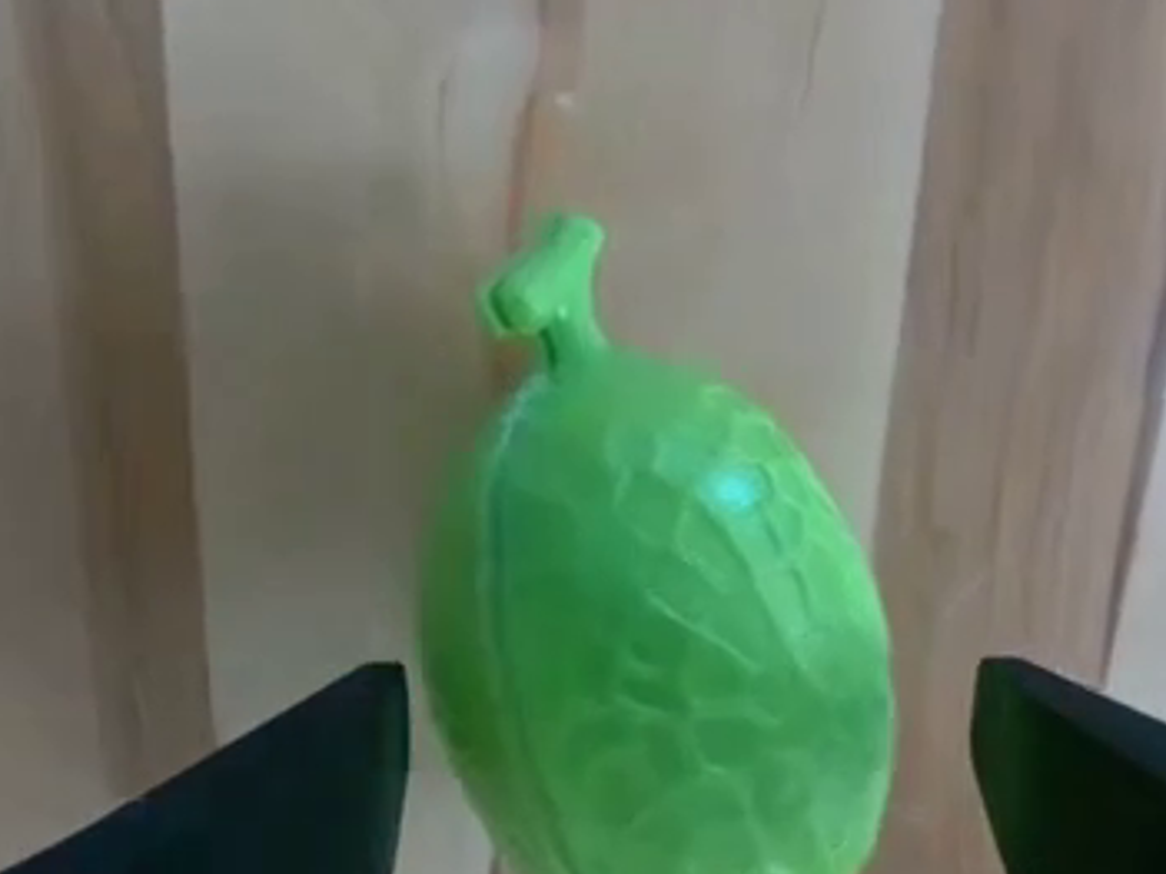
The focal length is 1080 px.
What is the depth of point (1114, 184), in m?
0.142
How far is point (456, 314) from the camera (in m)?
0.127
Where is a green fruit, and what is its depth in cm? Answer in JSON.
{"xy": [652, 613], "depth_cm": 9.5}
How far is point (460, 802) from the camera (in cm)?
14.8
